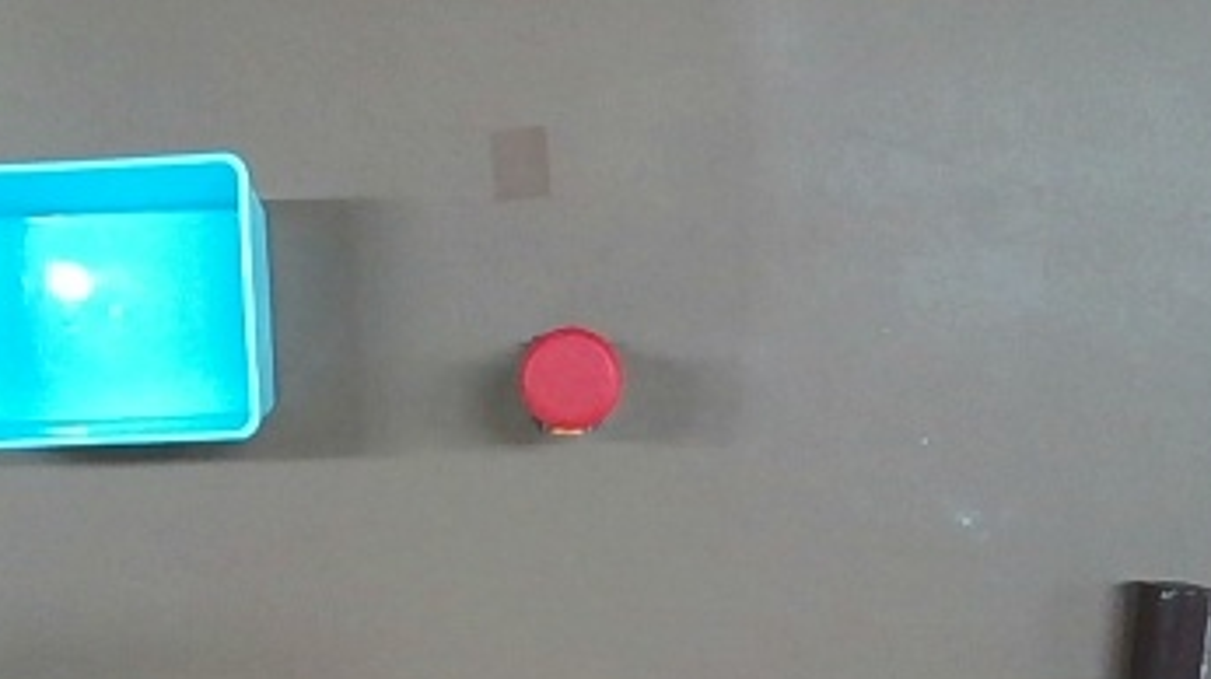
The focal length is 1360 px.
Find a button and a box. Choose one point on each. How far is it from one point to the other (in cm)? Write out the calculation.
Button: at (568, 383), depth ≈ 51.7 cm
Box: at (253, 292), depth ≈ 51.7 cm
Gap in the image plane ≈ 12.5 cm
Depth gap = 51.7 − 51.7 = 0.0 cm
Total distance = √(gap in the image plane² + depth gap²) = √(12.5² + 0.0²) = 12.5 cm
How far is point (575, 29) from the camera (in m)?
0.57
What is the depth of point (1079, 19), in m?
0.57
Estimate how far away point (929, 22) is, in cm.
56.9
